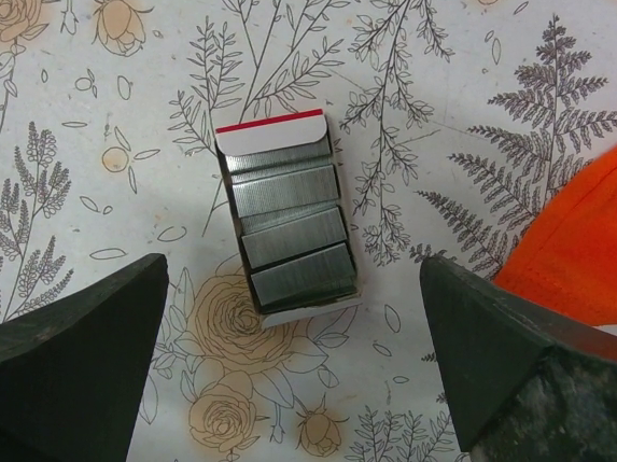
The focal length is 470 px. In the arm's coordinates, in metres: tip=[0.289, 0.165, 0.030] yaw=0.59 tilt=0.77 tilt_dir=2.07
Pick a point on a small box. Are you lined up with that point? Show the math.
Small box: at (276, 159)
Spot straight below the gripper: (288, 254)
Error right in the picture ≈ -0.004 m
Error up in the picture ≈ 0.034 m
Picture right, in the arm's axes = (cos(yaw), sin(yaw)) = (cos(0.59), sin(0.59)) = (0.831, 0.556)
Picture up, in the arm's axes = (-sin(yaw), cos(yaw)) = (-0.556, 0.831)
Move = error right × picture right + error up × picture up = -0.004 × (0.831, 0.556) + 0.034 × (-0.556, 0.831) = (-0.022, 0.026) m
Goal = tip + move = (0.289, 0.165) + (-0.022, 0.026) = (0.267, 0.191) m
Distance to move = √((-0.022)² + 0.026²) = 0.034 m
Lined up (within 0.02 m)? 0.034 ≥ 0.02, so no
